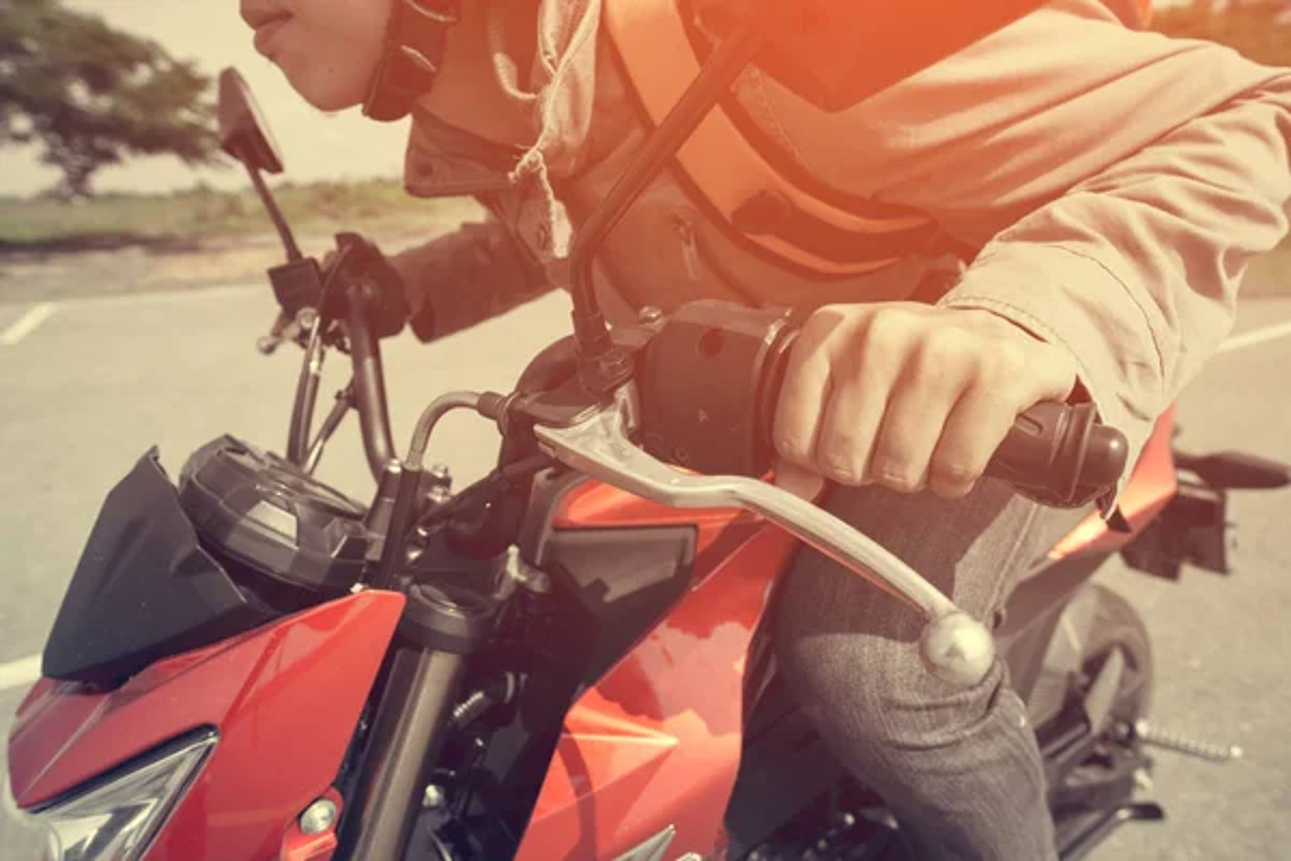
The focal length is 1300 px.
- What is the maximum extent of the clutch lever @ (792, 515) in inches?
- Best guess, 8.0 in.
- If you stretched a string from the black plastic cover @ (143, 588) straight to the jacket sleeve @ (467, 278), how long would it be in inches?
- Just about 16.6 in.
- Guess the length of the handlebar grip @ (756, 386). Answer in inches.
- Around 8.3 in long.
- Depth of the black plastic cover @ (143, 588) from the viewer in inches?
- Estimated at 25.6 in.
